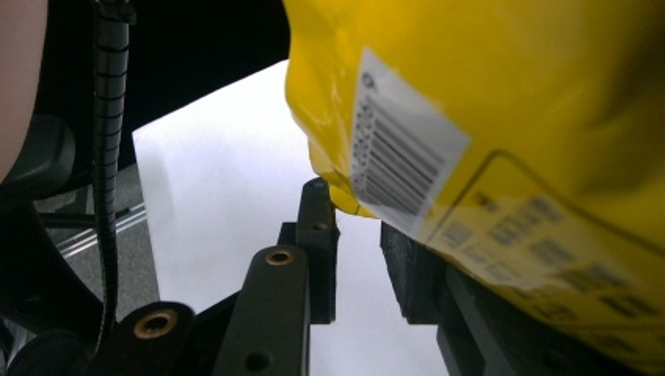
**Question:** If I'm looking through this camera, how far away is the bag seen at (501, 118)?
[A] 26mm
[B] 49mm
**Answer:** B

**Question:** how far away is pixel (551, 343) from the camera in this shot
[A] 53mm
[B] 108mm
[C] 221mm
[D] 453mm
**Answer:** A

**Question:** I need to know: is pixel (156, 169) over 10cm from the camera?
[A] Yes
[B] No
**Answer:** A

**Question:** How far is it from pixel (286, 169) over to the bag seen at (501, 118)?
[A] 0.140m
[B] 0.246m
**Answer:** B

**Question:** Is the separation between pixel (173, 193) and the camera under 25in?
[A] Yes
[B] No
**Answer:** A

